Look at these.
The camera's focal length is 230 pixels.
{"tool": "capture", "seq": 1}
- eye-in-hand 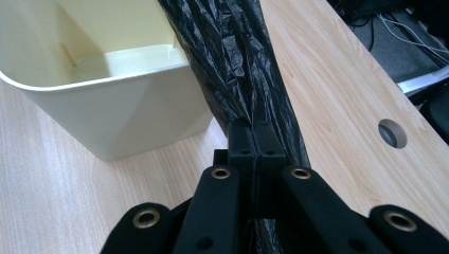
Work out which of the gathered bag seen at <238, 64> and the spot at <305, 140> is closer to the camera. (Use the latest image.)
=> It's the gathered bag seen at <238, 64>.
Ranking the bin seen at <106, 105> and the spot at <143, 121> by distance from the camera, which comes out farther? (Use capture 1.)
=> The spot at <143, 121> is the farther one.
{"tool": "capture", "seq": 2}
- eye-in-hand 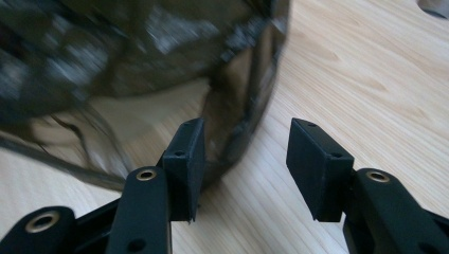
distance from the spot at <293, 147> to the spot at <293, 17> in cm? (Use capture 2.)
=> Estimated: 21.0 cm.
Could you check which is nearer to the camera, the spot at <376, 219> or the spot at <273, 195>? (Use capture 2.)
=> The spot at <376, 219>, I think.
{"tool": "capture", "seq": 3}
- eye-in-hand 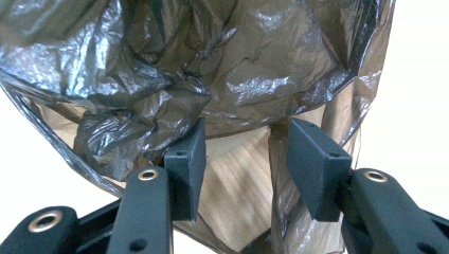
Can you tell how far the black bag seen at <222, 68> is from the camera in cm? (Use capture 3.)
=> Approximately 8.4 cm.
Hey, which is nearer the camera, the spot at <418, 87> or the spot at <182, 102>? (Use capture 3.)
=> The spot at <182, 102>, I think.
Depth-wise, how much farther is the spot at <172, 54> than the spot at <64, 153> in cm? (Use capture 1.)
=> It's 8.5 cm farther away.
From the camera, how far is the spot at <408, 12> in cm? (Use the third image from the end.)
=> It's 182.9 cm away.
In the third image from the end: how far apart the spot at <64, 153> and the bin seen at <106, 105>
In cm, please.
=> Roughly 13.2 cm.
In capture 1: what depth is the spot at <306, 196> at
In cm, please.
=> I'd estimate 6.2 cm.
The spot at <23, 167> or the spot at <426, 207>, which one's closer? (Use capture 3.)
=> It looks like the spot at <426, 207> is nearer.
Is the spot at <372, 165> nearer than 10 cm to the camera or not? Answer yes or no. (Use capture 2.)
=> No
